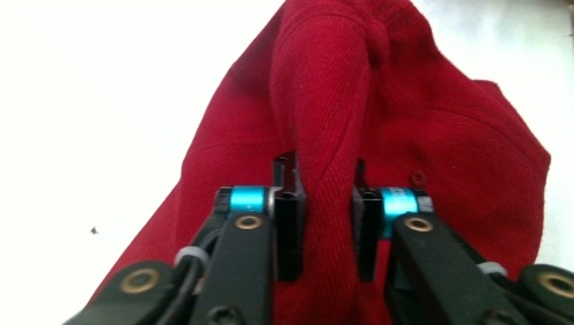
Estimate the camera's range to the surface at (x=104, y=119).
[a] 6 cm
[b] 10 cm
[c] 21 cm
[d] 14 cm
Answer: [c] 21 cm
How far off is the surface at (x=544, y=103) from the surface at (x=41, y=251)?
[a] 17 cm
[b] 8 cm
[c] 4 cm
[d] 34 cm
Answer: [d] 34 cm
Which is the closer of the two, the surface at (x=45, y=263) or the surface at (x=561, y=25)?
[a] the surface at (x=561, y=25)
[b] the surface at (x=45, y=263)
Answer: [b] the surface at (x=45, y=263)
